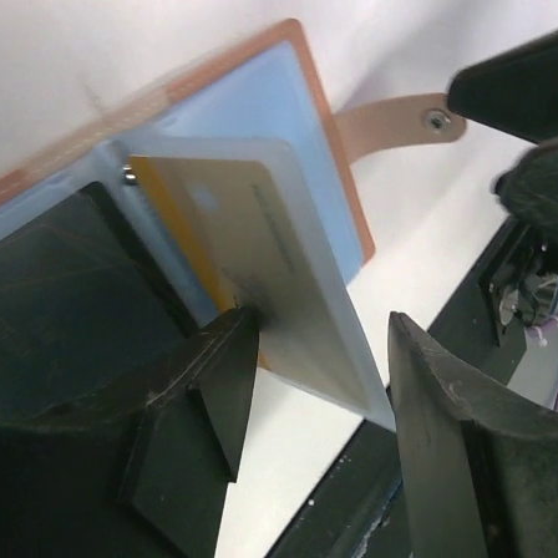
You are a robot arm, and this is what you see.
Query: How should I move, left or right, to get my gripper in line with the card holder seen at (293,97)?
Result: Left.
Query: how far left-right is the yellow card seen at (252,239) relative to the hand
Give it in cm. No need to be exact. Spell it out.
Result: Two centimetres to the left.
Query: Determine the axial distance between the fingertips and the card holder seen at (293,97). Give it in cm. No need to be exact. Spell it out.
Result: Seven centimetres.
